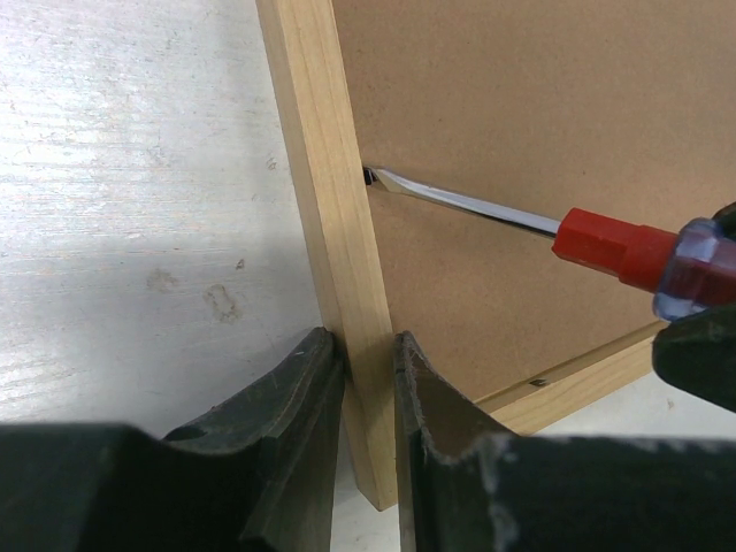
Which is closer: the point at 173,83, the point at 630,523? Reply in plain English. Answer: The closer one is the point at 630,523.
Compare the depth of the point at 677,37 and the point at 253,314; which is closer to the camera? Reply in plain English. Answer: The point at 253,314 is the nearer one.
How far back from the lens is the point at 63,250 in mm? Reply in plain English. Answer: Its depth is about 120 mm.
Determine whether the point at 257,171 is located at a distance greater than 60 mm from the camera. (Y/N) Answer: Y
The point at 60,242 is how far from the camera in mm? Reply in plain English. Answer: About 119 mm from the camera.
